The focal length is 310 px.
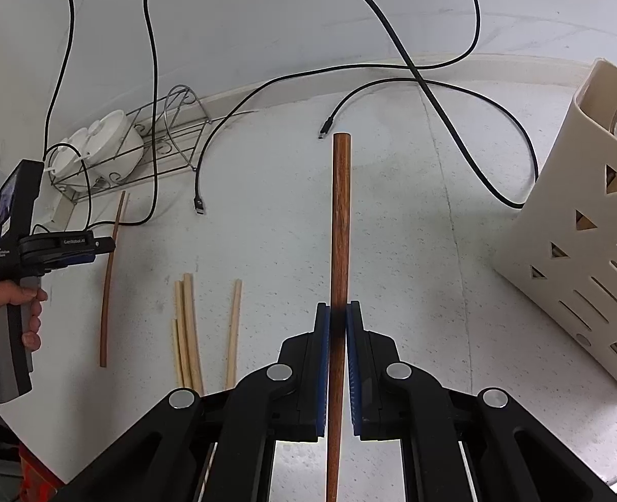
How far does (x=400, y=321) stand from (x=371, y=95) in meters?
0.279

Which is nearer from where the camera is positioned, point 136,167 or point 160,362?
point 160,362

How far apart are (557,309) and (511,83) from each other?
1.011 ft

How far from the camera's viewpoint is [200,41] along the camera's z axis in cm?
31.2

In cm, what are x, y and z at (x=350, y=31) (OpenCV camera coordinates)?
(4.4, -25.6, 29.8)

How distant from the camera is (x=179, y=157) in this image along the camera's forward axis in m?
0.406

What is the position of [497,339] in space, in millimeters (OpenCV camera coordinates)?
(144, 71, 204)

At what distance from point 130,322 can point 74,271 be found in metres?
0.183

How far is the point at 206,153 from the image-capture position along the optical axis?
0.394 metres

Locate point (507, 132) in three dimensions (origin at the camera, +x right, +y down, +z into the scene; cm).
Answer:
(21.9, -13.0, 27.7)

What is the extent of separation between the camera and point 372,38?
0.304 m

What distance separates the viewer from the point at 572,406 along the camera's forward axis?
0.157 meters

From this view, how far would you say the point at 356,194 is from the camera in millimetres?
297

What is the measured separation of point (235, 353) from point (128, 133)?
0.342 m

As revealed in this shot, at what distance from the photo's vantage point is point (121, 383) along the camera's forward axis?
0.928 feet

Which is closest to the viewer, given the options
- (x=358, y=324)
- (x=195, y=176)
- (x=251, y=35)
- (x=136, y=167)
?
(x=358, y=324)

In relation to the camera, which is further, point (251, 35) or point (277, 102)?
point (277, 102)

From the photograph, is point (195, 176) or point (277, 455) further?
point (195, 176)

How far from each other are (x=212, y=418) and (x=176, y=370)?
9.36 inches

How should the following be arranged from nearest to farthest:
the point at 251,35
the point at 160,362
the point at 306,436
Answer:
the point at 306,436
the point at 160,362
the point at 251,35

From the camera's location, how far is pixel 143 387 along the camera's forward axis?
0.273 metres

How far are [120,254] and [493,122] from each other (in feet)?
1.602

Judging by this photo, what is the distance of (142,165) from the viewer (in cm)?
42.9
